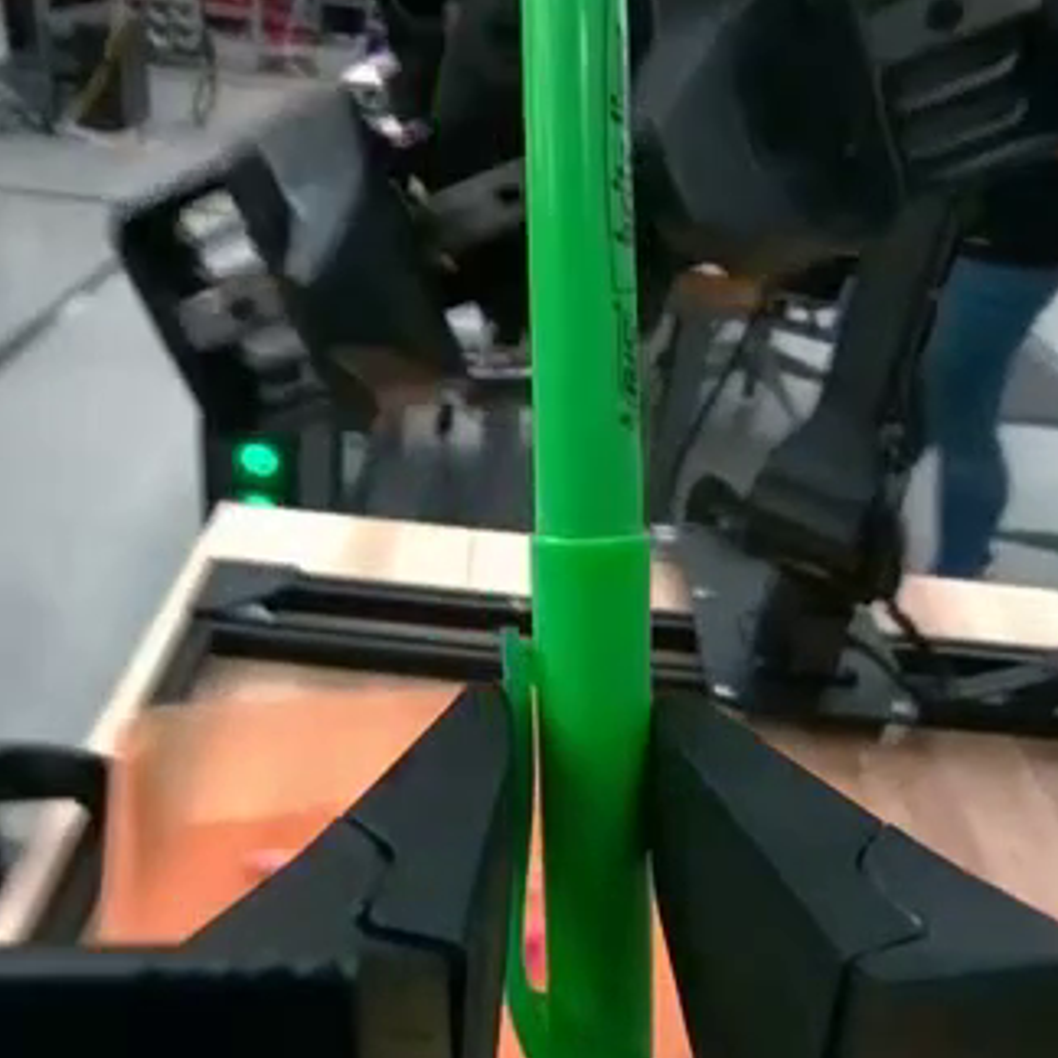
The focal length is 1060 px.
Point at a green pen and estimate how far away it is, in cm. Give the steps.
Position in the image: (582, 667)
Edges: (533, 546), (648, 546)
Size in pixels = 648 - 533 = 115 px
Physical size: about 1.1 cm
Depth = focal length * physical size / size in pixels = 1060 * 1.1 / 115 = 10.1 cm
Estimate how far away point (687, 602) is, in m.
0.713
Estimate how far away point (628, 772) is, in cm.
10.2
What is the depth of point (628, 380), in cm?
10.1
